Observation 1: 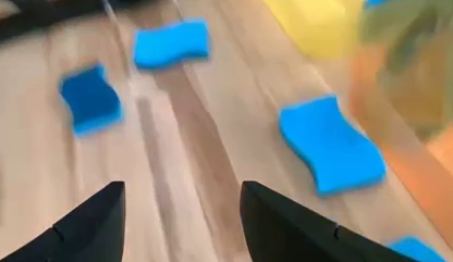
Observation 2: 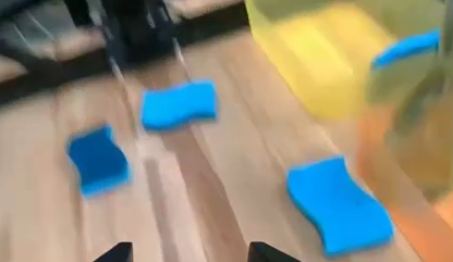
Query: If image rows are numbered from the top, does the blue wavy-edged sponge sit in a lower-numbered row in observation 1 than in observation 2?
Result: Yes
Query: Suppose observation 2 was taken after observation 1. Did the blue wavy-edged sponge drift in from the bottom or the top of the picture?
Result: The top
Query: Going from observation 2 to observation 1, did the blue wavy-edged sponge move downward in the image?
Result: No
